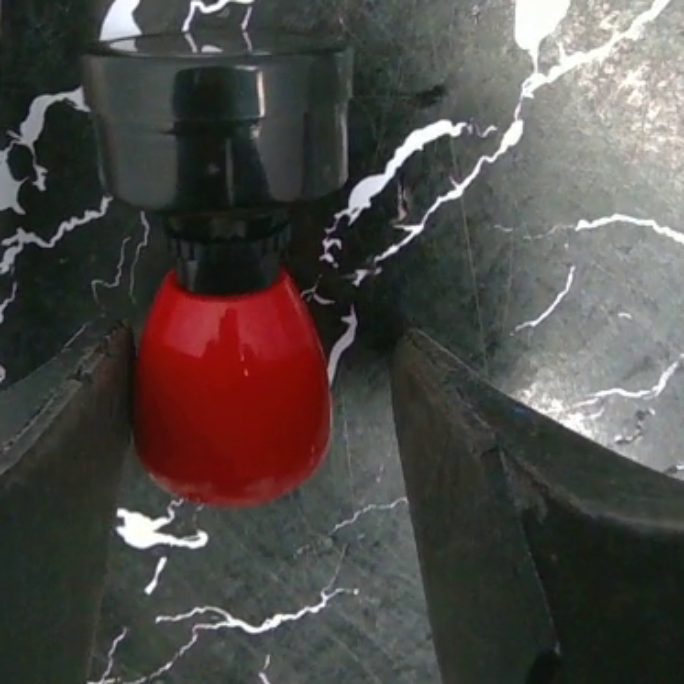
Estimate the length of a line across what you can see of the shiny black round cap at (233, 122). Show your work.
Real span ≈ 3.6 cm
Opposite edges: (94, 122), (345, 122)
Span in pixels = 345 - 94 = 251 px
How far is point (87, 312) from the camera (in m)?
0.163
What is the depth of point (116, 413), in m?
0.137
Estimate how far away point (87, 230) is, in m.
0.157
